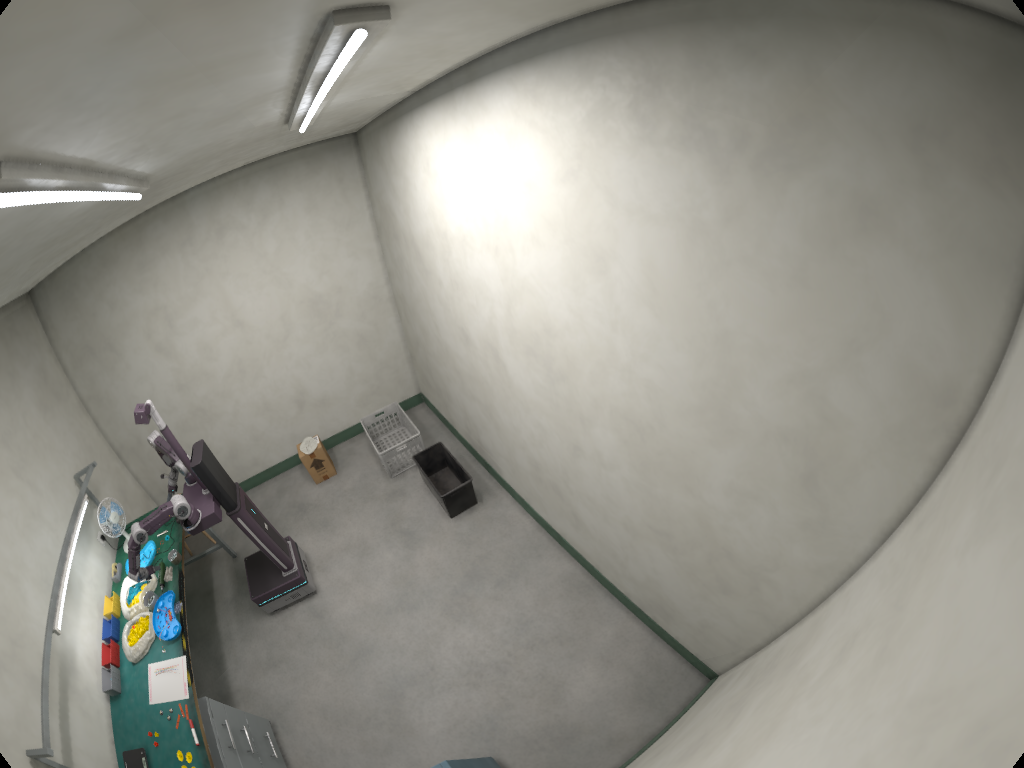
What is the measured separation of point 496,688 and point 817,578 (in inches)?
65.54

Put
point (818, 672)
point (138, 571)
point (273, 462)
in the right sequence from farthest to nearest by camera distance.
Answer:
point (273, 462)
point (138, 571)
point (818, 672)

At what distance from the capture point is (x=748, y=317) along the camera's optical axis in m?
0.73

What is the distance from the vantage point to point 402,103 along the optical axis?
1559mm

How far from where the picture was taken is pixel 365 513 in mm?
2679

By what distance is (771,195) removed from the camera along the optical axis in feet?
1.84

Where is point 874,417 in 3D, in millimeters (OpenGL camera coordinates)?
(751, -69, -531)

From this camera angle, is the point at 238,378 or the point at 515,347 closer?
the point at 515,347

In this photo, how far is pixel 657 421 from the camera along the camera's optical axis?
1.14 metres

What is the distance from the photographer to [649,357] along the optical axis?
1058mm

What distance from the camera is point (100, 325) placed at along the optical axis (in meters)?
1.61

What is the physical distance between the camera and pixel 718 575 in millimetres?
1137

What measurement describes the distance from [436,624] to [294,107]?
2677mm

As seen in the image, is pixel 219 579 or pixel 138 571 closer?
pixel 138 571

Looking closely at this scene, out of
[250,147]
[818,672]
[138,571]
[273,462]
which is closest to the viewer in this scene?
[818,672]

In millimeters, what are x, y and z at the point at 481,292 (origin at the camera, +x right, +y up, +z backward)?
(-144, 432, -1756)

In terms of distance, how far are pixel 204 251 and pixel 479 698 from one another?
337.8 centimetres

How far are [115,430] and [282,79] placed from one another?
3186mm

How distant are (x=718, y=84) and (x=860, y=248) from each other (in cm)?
42.2

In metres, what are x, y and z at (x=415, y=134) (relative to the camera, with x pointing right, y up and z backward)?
(-0.489, 1.265, -1.599)

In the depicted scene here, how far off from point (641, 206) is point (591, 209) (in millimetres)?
179

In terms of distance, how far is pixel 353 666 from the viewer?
1.69 metres

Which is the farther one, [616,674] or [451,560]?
[451,560]
